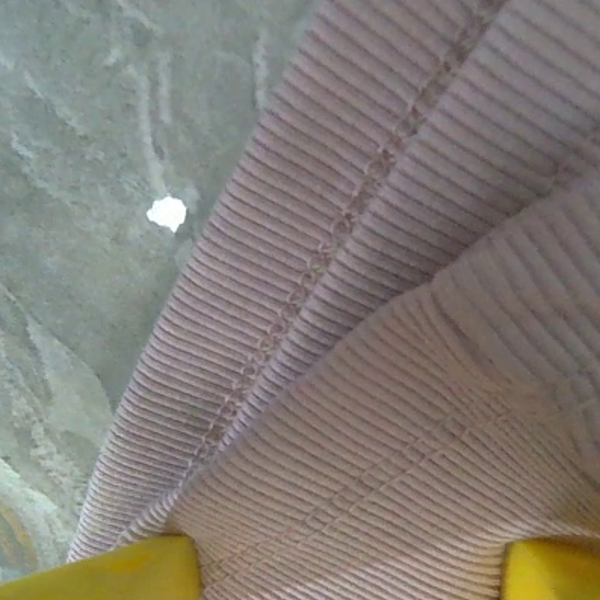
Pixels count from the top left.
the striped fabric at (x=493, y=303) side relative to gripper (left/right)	right
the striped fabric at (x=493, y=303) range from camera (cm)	7
